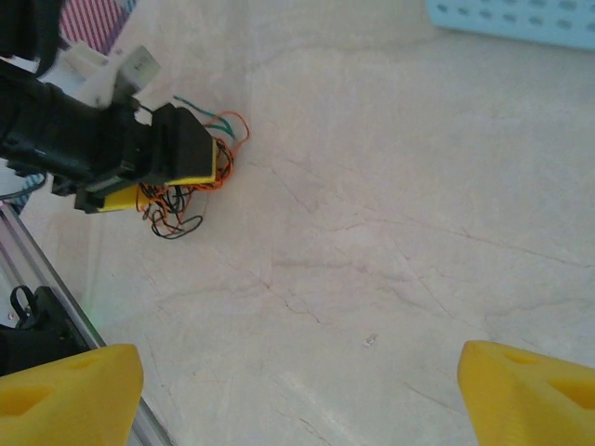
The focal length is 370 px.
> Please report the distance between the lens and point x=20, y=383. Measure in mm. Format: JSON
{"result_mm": 71}
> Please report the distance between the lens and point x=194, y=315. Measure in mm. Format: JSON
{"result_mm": 315}
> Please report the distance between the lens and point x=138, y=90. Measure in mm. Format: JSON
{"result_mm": 256}
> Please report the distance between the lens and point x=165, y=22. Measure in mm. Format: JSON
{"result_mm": 460}
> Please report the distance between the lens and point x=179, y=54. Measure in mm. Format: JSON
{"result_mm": 425}
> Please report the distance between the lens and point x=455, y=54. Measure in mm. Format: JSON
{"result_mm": 258}
